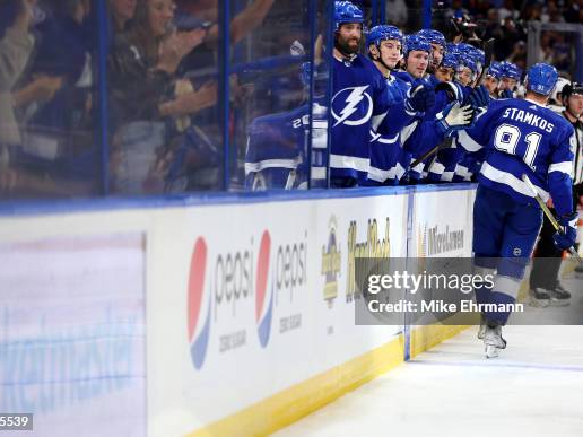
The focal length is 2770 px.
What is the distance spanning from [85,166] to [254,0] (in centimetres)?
240

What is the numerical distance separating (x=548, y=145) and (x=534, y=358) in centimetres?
116

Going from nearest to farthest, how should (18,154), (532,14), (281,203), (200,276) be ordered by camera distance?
(18,154) < (200,276) < (281,203) < (532,14)

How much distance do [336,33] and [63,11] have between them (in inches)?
237

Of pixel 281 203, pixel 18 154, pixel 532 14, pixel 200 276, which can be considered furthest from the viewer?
pixel 532 14

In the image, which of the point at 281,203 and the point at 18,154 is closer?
the point at 18,154

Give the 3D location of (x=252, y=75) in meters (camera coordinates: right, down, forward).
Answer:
(-0.15, -0.54, 10.46)

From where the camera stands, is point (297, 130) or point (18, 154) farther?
point (297, 130)

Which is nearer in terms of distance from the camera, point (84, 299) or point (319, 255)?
point (84, 299)

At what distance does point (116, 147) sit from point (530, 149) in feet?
22.6

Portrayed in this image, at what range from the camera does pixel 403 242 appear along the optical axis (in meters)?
14.4

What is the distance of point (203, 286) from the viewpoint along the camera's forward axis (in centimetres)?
914

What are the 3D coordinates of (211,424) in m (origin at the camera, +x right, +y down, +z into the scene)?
(-0.27, 0.69, 9.31)

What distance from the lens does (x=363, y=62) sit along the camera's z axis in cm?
1409

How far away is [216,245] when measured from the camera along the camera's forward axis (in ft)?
30.7

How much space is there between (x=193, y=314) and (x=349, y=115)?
5108 millimetres

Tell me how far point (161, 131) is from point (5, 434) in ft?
7.24

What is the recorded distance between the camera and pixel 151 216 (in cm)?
843

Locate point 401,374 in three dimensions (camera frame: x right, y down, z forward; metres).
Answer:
(0.54, 0.77, 13.68)

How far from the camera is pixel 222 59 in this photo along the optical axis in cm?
995

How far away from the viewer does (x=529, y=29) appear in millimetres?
25980

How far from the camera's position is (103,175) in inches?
325

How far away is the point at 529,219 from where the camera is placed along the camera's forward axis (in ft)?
49.9
